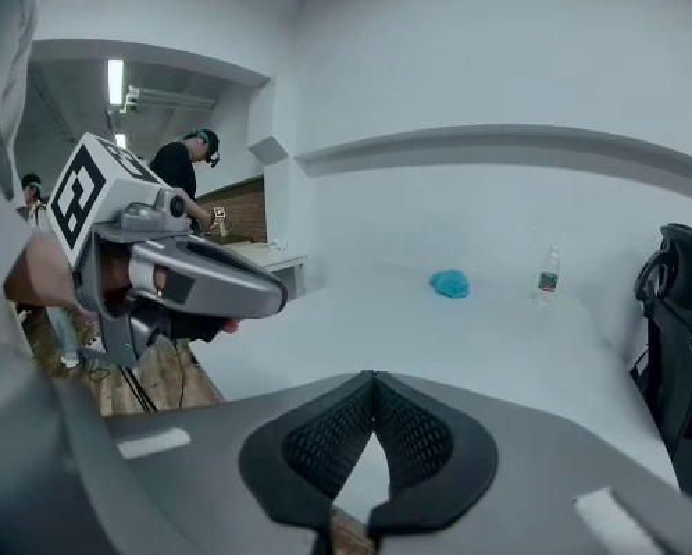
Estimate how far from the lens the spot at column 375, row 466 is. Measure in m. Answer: I'd estimate 0.220 metres.
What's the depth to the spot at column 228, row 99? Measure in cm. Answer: 214.6 centimetres.
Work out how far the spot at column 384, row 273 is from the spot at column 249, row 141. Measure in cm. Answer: approx 155.7 centimetres
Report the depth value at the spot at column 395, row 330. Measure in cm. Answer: Looks like 53.2 centimetres.
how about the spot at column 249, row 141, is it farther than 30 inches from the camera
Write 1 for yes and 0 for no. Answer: 1
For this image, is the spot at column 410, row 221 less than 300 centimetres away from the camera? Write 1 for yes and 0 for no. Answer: 1
